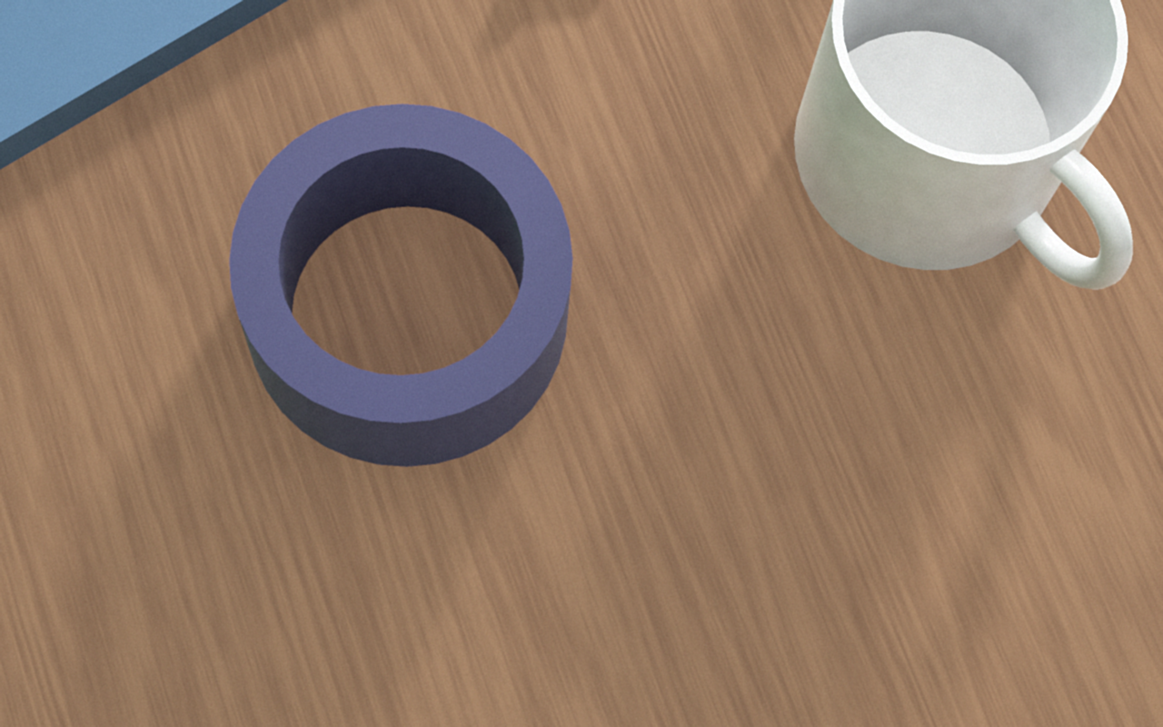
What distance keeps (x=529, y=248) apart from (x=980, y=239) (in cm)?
15.0

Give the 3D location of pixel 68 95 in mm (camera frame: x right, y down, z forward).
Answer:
(-170, -89, 710)

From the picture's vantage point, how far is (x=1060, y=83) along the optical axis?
28.13 inches

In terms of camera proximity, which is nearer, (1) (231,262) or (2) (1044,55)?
(1) (231,262)

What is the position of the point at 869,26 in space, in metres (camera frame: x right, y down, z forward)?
(0.098, -0.115, 0.730)

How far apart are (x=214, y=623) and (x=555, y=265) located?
0.155m

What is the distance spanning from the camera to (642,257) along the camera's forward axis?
2.355 ft

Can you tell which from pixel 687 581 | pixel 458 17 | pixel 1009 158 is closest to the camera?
pixel 1009 158

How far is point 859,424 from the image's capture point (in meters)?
0.702

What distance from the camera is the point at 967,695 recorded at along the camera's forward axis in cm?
67.4

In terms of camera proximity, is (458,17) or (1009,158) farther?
(458,17)

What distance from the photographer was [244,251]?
66.1 cm

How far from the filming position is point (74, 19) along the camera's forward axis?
71.9cm

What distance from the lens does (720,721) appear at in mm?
668

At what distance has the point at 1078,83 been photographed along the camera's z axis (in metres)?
0.697

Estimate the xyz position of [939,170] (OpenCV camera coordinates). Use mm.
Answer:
(109, -58, 647)

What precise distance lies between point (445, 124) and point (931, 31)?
0.183 meters

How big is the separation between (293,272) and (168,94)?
0.084 metres

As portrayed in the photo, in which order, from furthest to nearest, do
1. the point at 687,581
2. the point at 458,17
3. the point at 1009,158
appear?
the point at 458,17
the point at 687,581
the point at 1009,158

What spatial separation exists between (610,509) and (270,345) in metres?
0.122

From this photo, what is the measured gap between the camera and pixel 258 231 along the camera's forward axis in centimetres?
66.4

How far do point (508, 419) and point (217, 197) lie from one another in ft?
0.421
